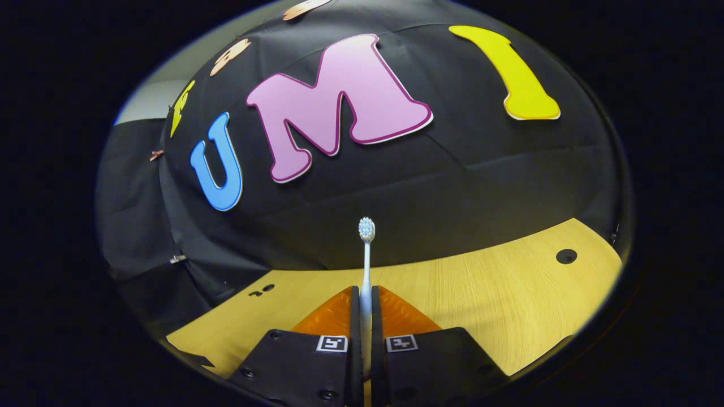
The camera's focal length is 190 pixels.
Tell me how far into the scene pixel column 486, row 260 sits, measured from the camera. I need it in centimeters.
30 cm
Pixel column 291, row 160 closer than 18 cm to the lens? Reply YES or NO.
NO
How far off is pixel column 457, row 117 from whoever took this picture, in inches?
10 in
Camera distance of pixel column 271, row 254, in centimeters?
58 cm
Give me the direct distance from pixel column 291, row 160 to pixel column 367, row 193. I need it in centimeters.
18 cm
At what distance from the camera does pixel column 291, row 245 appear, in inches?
20 in
